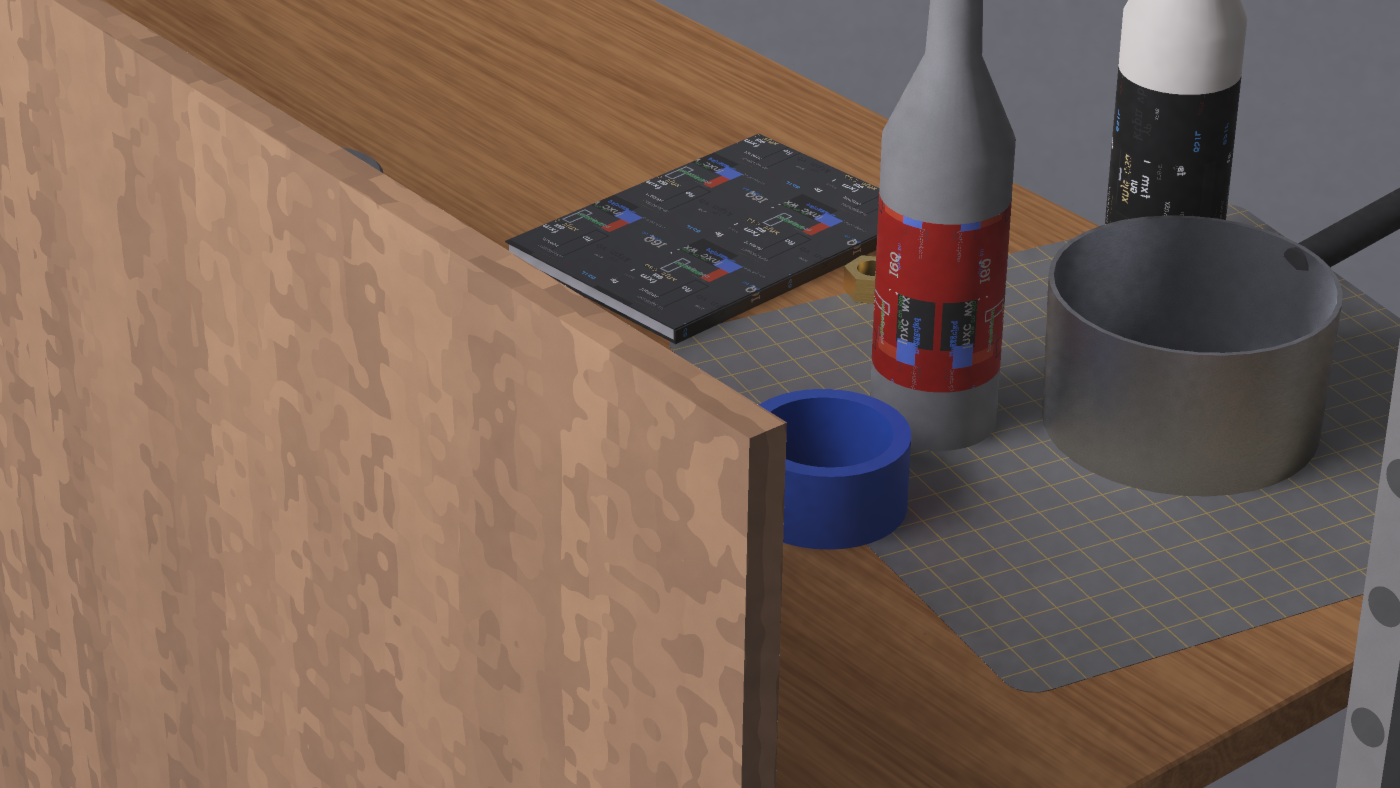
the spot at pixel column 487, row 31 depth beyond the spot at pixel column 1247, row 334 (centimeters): 43
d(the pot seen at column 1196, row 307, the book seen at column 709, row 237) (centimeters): 33
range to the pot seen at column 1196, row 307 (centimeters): 197
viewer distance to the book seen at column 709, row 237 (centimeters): 209
